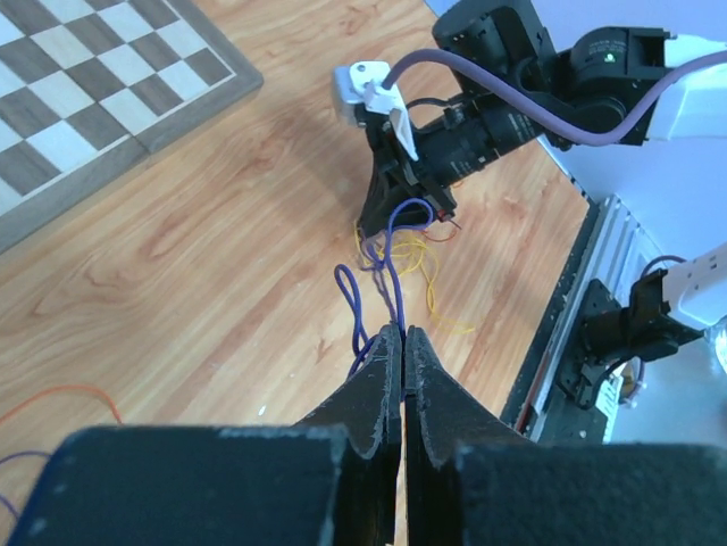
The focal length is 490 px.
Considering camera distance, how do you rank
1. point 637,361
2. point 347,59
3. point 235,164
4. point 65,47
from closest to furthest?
point 65,47, point 235,164, point 347,59, point 637,361

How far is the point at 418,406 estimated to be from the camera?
0.086 meters

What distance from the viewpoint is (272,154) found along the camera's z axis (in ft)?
1.594

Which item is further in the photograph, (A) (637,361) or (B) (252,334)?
(A) (637,361)

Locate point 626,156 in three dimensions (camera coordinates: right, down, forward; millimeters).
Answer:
(434, -192, 773)

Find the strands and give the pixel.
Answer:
(399, 289)

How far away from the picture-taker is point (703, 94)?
0.314 m

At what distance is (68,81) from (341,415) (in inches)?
15.97

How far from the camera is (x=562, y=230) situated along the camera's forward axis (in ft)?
2.313

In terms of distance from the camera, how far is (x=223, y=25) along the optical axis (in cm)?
50.5

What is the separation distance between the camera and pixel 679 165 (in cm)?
73.6

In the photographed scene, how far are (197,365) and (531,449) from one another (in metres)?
0.385

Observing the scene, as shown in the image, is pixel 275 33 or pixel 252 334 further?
pixel 275 33

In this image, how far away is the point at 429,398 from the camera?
88 mm

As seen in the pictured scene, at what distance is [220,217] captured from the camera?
43.7 centimetres

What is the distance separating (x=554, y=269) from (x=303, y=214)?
1.233 feet

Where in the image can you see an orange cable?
(32, 400)

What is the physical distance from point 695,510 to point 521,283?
2.022 ft

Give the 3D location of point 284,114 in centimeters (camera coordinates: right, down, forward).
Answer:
(-7.9, -16.1, 51.0)
